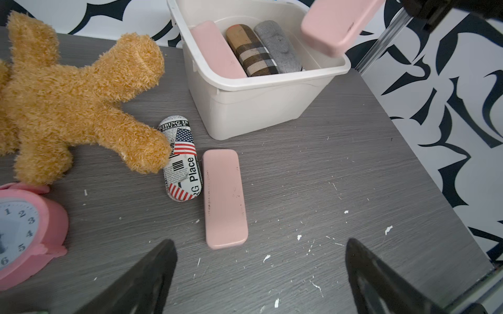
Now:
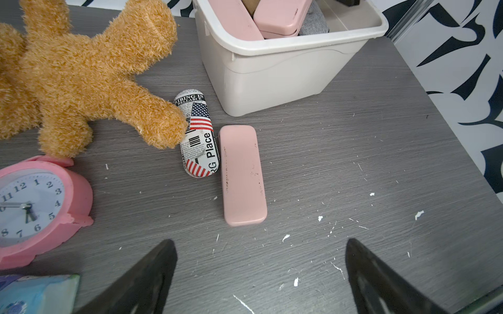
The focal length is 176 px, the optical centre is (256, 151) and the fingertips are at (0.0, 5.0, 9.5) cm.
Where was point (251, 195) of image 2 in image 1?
[233, 217]
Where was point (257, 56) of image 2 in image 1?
[239, 91]
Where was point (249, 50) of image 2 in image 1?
[232, 86]
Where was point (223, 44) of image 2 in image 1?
[209, 81]
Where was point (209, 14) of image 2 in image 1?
[196, 55]
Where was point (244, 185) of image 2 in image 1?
[226, 208]
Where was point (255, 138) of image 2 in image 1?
[237, 161]
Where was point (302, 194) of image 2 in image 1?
[282, 214]
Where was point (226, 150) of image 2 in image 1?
[209, 173]
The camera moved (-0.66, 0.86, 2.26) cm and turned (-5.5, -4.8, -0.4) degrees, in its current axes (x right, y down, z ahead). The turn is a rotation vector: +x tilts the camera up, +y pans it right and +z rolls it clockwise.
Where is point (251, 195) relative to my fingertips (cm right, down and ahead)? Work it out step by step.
In image 1: (233, 217)
Lens distortion: small
With the camera's turn undone = (233, 217) rotated by (5.5, 4.8, 0.4) degrees = (248, 198)
Disparity in x = 248 − 251 = -3 px, too small to triangulate
Depth by eye ≈ 27.8 cm
Right of the camera ≈ -0.7 cm
Down from the camera ≈ 6.6 cm
Offset = (right, down, depth) − fingertips = (-0.7, 6.6, 27.8) − (0.0, 5.0, 9.5) = (-0.7, 1.6, 18.3) cm
Between the fingers? no
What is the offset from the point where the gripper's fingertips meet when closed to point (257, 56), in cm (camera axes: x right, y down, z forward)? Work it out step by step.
In image 1: (239, 91)
Lens distortion: small, but non-square pixels can throw off triangulation
Depth by eye ≈ 22.9 cm
Right of the camera ≈ 0.1 cm
Down from the camera ≈ -11.6 cm
Offset = (right, down, depth) − fingertips = (0.1, -11.6, 22.9) − (0.0, 5.0, 9.5) = (0.1, -16.6, 13.4) cm
Between the fingers? no
